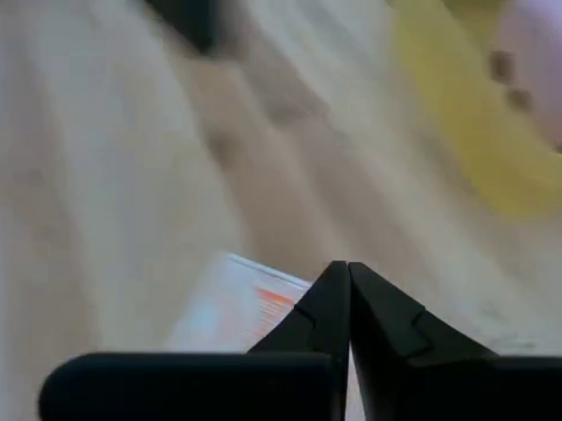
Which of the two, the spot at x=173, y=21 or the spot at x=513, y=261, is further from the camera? the spot at x=513, y=261
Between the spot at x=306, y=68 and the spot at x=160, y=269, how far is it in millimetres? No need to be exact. ~172 millimeters
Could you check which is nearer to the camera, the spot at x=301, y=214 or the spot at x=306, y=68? the spot at x=301, y=214
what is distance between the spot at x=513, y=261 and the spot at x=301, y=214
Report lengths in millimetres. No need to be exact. ~117 millimeters
